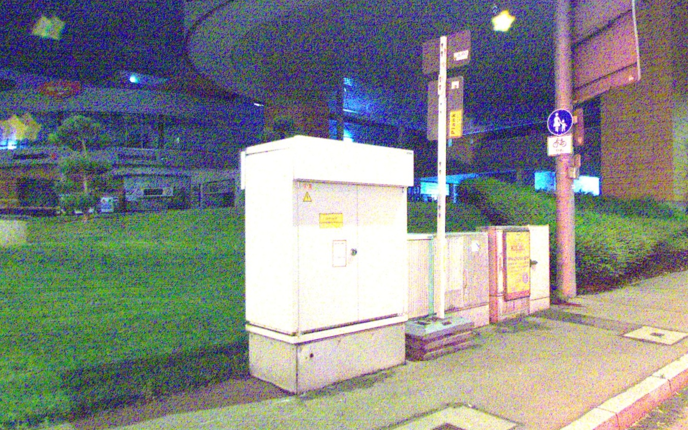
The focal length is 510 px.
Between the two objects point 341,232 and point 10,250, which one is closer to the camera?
point 341,232

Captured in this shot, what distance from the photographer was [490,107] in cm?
4823

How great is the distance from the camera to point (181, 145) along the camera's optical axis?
61.2m

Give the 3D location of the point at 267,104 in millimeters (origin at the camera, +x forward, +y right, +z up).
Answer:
(49246, -7279, 10193)

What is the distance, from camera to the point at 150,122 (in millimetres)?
58575

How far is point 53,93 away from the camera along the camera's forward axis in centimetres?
4774

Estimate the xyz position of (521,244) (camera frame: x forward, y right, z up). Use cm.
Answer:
(684, 238, -38)

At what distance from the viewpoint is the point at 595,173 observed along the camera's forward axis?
54.9 meters

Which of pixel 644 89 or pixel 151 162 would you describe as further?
pixel 151 162

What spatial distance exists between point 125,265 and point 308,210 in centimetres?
391

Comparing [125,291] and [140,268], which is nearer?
[125,291]

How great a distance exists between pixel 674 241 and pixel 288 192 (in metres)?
15.3

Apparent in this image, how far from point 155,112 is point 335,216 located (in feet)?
162

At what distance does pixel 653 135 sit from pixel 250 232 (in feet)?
83.6

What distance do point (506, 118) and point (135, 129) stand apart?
40406 mm

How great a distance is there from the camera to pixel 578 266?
892cm

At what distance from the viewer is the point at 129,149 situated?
48491 millimetres

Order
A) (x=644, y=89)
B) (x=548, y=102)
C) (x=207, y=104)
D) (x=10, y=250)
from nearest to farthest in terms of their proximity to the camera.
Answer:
(x=10, y=250), (x=644, y=89), (x=548, y=102), (x=207, y=104)

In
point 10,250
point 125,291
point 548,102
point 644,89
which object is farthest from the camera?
point 548,102

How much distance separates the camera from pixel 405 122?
5523 cm

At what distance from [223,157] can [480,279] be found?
161 ft

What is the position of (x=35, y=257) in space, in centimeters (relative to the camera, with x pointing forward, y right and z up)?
(634, -376, -51)

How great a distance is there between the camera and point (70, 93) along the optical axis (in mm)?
47683
